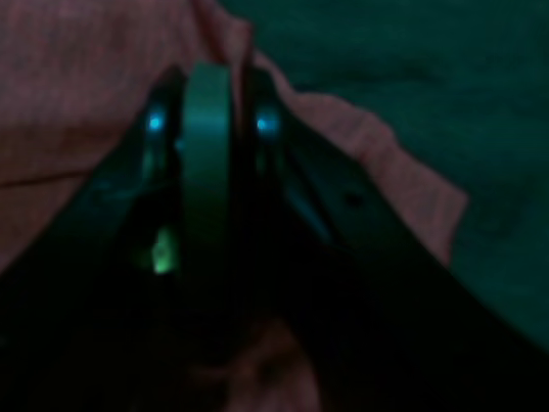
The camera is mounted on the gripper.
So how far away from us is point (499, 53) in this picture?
about 12.4 centimetres
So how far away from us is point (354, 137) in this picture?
about 12.2 centimetres
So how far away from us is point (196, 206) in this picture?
about 9.1 centimetres
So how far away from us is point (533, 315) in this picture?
about 13.7 centimetres
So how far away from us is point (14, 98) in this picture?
about 11.1 centimetres
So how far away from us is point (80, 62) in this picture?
about 11.3 centimetres
